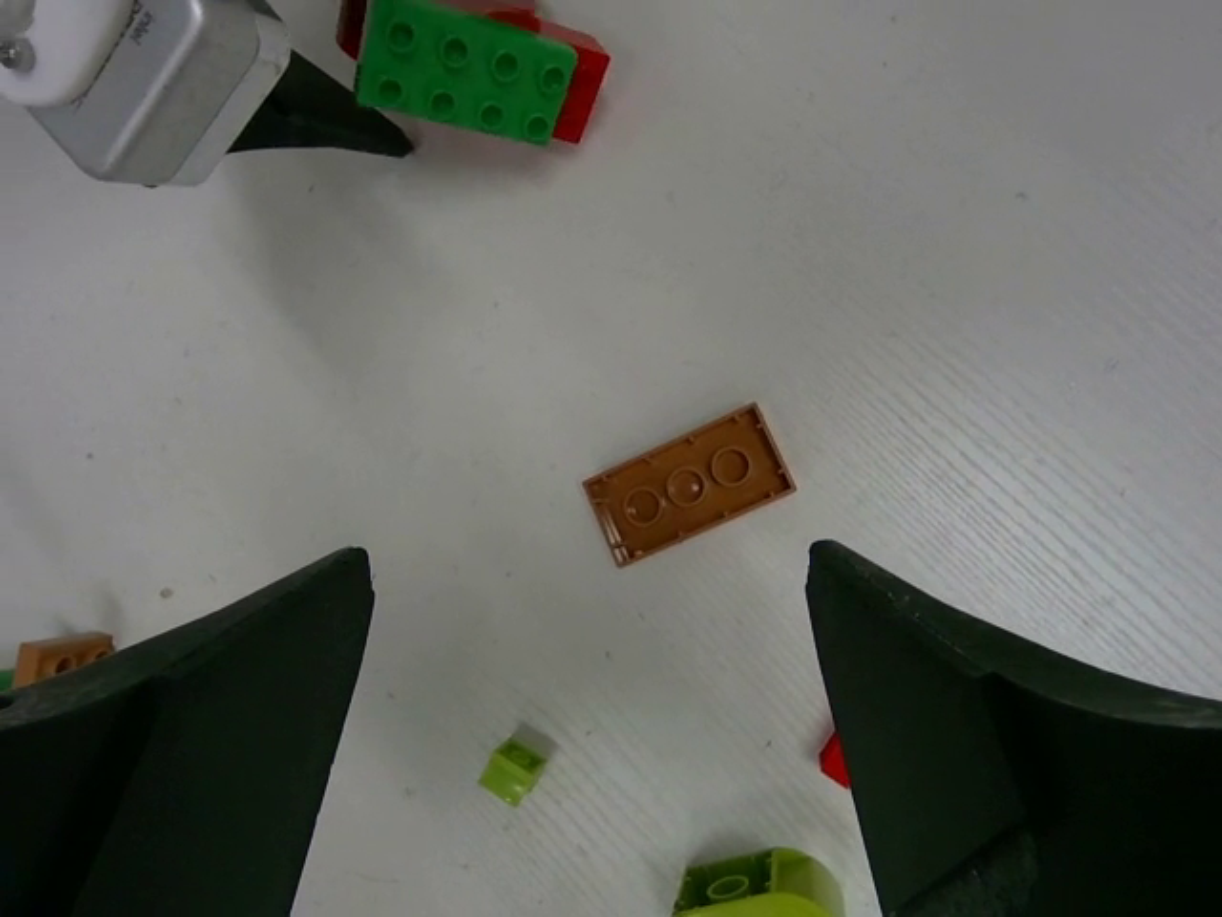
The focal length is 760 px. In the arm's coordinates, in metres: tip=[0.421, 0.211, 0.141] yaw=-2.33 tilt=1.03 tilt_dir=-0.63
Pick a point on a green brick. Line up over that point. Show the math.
Green brick: pixel (443, 65)
Going straight down, the gripper lands at: (667, 564)
Gap right in the picture ≈ -0.057 m
Gap up in the picture ≈ 0.150 m
Picture right, in the arm's axes = (cos(yaw), sin(yaw)) = (cos(-2.33), sin(-2.33)) = (-0.688, -0.725)
Picture up, in the arm's axes = (-sin(yaw), cos(yaw)) = (0.725, -0.688)
Move = gap right × picture right + gap up × picture up = -0.057 × (-0.688, -0.725) + 0.150 × (0.725, -0.688) = (0.148, -0.062) m
Goal = tip + move = (0.421, 0.211) + (0.148, -0.062) = (0.569, 0.149) m
Distance to move = √(0.148² + (-0.062)²) = 0.160 m
Lined up before the move (within 0.02 m)? 0.160 ≥ 0.02, so no
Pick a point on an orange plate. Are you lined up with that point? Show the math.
Orange plate: pixel (711, 476)
Going straight down, the gripper lands at: (667, 564)
Gap right in the picture ≈ 0.016 m
Gap up in the picture ≈ 0.029 m
Picture right, in the arm's axes = (cos(yaw), sin(yaw)) = (cos(-2.33), sin(-2.33)) = (-0.688, -0.725)
Picture up, in the arm's axes = (-sin(yaw), cos(yaw)) = (0.725, -0.688)
Move = gap right × picture right + gap up × picture up = 0.016 × (-0.688, -0.725) + 0.029 × (0.725, -0.688) = (0.010, -0.032) m
Goal = tip + move = (0.421, 0.211) + (0.010, -0.032) = (0.431, 0.179) m
Distance to move = √(0.010² + (-0.032)²) = 0.034 m
Lined up (within 0.02 m)? 0.034 ≥ 0.02, so no
